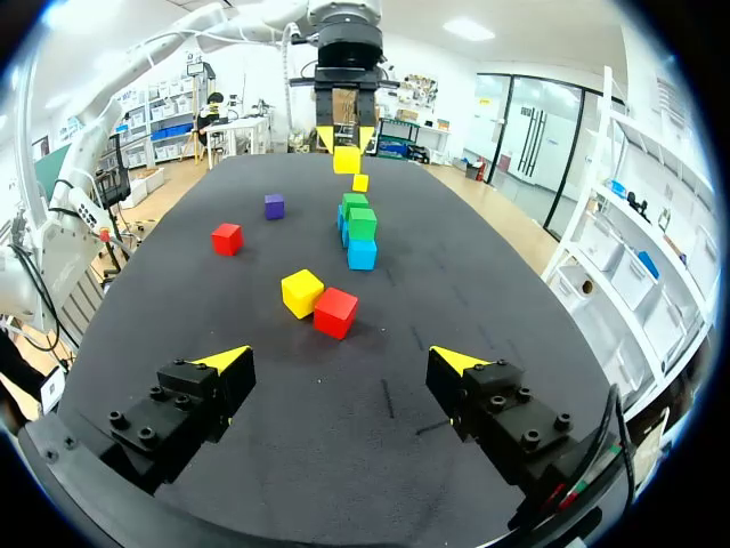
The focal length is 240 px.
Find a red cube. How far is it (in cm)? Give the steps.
Position in the image: (335, 308)
Endpoints: (324, 332), (344, 293)
Size in pixels = sqrt((344 - 324)**2 + (332 - 293)**2) = 44 px
Real size ~ 4.0 cm
Distance from the camera = focal length * real size / size in pixels = 240 * 4.0 / 44 = 21.8 cm
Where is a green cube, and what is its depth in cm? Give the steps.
Position in the image: (363, 222)
Endpoints: (362, 208), (362, 240)
Size in pixels = 240 - 208 = 32 px
Real size ~ 3.9 cm
Distance from the camera = focal length * real size / size in pixels = 240 * 3.9 / 32 = 29.2 cm
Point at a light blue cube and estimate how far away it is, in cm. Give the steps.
Position in the image: (363, 250)
Endpoints: (362, 241), (362, 270)
Size in pixels = 270 - 241 = 29 px
Real size ~ 3.5 cm
Distance from the camera = focal length * real size / size in pixels = 240 * 3.5 / 29 = 29.0 cm
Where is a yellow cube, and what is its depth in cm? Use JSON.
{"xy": [302, 288], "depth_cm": 21.5}
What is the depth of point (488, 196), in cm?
317.3
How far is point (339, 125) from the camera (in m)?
3.301
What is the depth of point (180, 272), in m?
0.251
